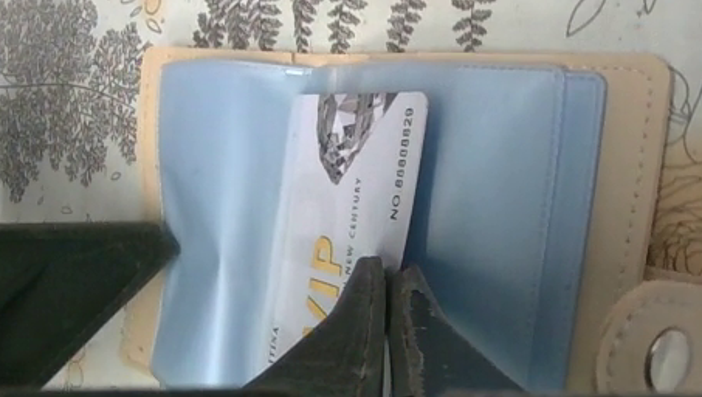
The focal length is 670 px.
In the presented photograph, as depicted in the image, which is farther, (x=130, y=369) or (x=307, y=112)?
(x=130, y=369)

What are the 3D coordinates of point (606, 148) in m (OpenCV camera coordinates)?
(0.052, -0.010, 0.133)

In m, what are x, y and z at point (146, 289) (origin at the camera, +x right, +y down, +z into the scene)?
(-0.066, 0.029, 0.221)

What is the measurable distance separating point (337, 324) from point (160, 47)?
15.5 centimetres

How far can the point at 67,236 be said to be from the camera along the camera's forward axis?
0.632 ft

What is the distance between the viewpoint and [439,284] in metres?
0.154

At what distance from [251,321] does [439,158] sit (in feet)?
0.247

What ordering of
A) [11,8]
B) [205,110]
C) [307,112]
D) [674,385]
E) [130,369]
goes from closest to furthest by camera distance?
[674,385], [307,112], [205,110], [130,369], [11,8]

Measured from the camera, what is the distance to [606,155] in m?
0.133

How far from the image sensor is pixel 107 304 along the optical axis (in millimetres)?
198

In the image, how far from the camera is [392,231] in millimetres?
155

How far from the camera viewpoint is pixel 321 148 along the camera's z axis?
0.567 feet

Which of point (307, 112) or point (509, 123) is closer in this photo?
point (509, 123)

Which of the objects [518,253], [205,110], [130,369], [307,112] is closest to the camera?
[518,253]

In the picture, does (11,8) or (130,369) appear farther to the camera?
(11,8)

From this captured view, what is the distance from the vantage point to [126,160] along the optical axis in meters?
0.236

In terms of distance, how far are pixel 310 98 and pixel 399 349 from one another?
0.095m

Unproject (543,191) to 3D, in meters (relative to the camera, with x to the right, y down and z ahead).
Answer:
(0.041, -0.001, 0.140)

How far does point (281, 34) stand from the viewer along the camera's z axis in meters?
0.194

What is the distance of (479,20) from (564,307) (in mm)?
68

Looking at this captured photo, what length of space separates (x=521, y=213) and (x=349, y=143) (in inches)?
1.85

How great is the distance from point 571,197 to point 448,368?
0.210 feet

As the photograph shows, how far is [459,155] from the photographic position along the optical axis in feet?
0.497
